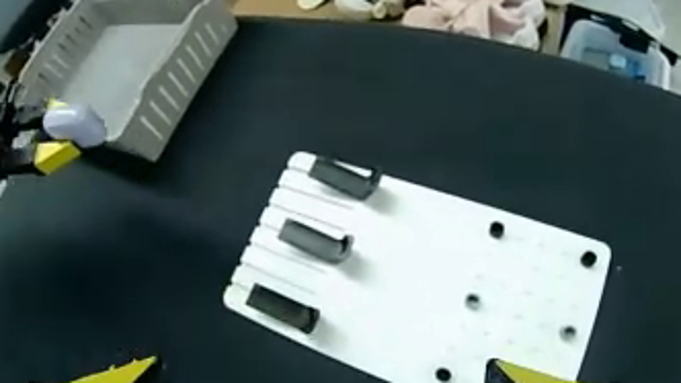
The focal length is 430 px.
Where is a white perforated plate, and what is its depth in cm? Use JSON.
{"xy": [403, 318], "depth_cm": 32.6}
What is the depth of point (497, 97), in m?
0.386
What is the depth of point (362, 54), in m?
0.454
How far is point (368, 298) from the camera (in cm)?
34.0
